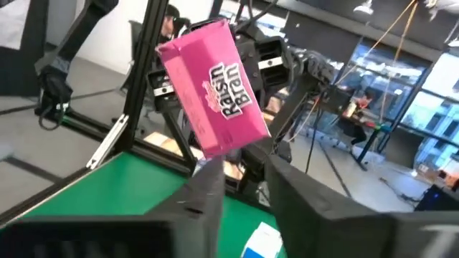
You point straight at the pink Raisin Bran box located at column 199, row 56 after moving 1.0 inches left and 1.9 inches up.
The camera sees the pink Raisin Bran box located at column 199, row 56 at a depth of 4.9 inches.
